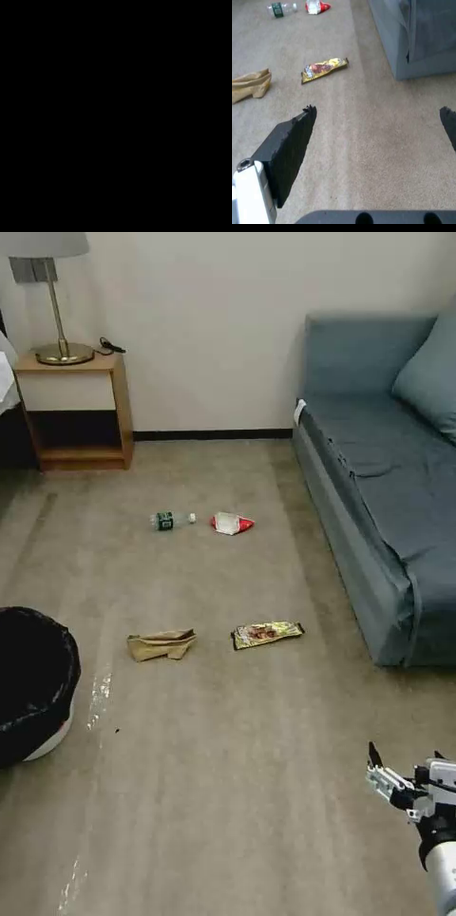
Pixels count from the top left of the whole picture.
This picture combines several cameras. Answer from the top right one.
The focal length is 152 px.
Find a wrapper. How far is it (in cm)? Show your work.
Location: (324, 69)
Edge pixels: (301, 76), (347, 59)
Span in pixels = √((347 − 301)² + (76 − 59)²) = 49 px
Real span ≈ 20.1 cm
Distance from the camera = focal length × real span / span in pixels = 152 × 20.1 / 49 = 62.4 cm
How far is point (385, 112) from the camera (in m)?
0.51
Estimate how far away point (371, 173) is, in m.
0.40
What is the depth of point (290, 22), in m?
0.95
